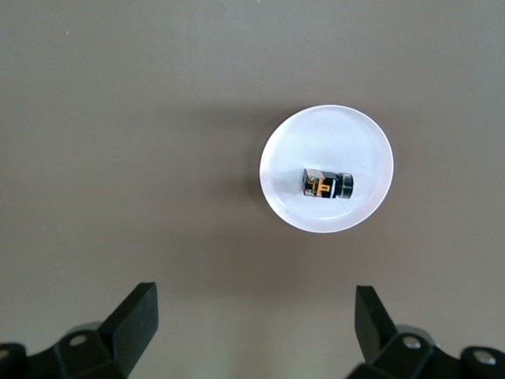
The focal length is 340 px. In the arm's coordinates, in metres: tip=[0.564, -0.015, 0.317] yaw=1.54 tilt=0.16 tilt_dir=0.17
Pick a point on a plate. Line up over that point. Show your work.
Plate: at (325, 138)
Going straight down, the gripper lands at: (263, 153)
Offset right in the image ~ 0.086 m
Offset up in the image ~ 0.017 m
Image right, in the arm's axes = (cos(yaw), sin(yaw)) = (cos(1.54), sin(1.54)) = (0.031, 1.000)
Image up, in the arm's axes = (-sin(yaw), cos(yaw)) = (-1.000, 0.031)
Move = offset right * image right + offset up * image up = 0.086 * (0.031, 1.000) + 0.017 * (-1.000, 0.031) = (-0.014, 0.087) m
Goal = tip + move = (0.564, -0.015) + (-0.014, 0.087) = (0.550, 0.072) m
Distance to move = sqrt((-0.014)**2 + 0.087**2) = 0.088 m
Lined up before moving (within 0.02 m)? 0.088 >= 0.02, so no
